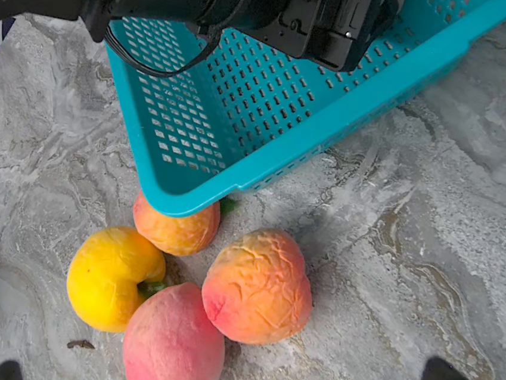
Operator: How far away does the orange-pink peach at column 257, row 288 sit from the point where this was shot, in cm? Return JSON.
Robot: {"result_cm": 25.0}
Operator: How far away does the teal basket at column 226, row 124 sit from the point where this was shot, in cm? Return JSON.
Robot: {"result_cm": 37.6}
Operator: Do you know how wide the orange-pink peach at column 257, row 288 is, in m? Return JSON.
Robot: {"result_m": 0.069}
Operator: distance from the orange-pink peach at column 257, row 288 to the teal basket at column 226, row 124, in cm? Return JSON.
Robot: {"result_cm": 16.5}
